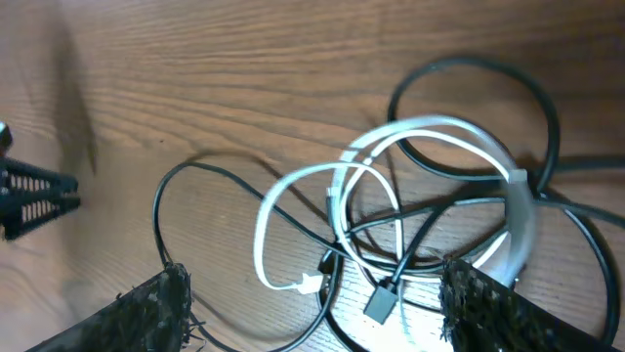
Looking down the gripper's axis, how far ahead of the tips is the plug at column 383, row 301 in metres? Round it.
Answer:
The plug at column 383, row 301: 0.08m.
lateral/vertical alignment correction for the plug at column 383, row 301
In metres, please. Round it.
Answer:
0.05m to the right and 0.09m down, roughly.
